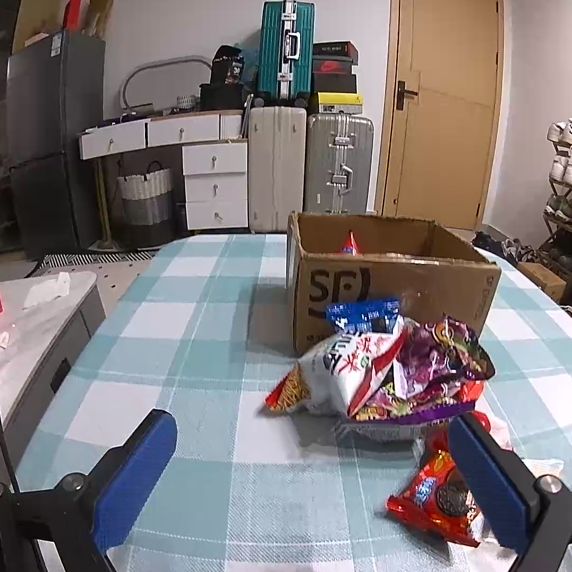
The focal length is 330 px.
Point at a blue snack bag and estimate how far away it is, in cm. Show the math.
Position in the image: (375, 314)
Opposite edges: (328, 321), (398, 314)
Span in pixels = √((398 − 328)² + (321 − 314)²) = 70 px
Physical span ≈ 7.3 cm
Depth = focal length × physical span / span in pixels = 330 × 7.3 / 70 = 34.4 cm
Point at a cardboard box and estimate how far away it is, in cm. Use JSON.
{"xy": [538, 273], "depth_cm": 169.0}
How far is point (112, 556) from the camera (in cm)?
16.6
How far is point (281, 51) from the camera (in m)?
1.524
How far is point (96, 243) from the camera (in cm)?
202.2
